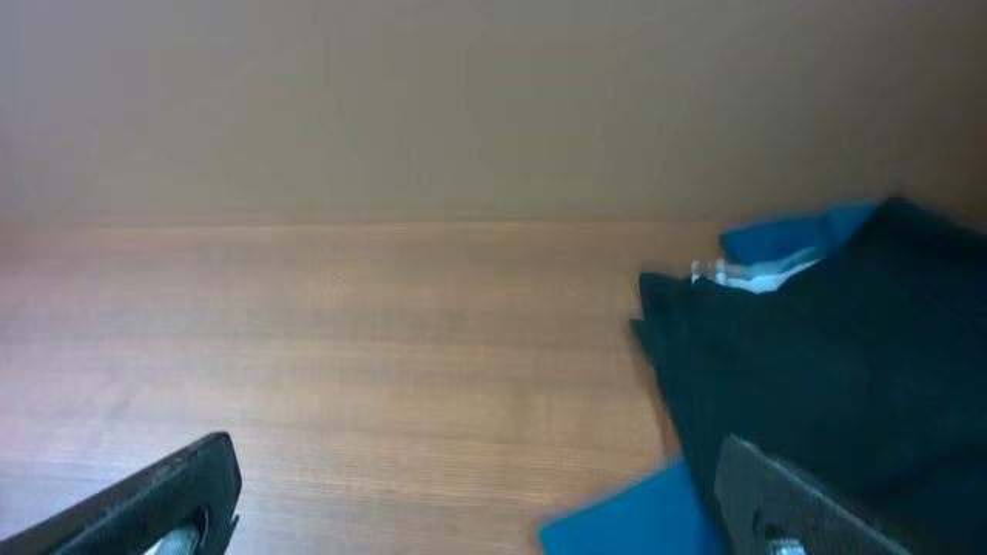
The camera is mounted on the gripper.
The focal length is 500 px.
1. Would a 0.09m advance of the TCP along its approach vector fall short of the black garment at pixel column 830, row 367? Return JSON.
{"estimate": true}
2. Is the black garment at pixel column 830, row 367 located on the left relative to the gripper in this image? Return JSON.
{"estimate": false}
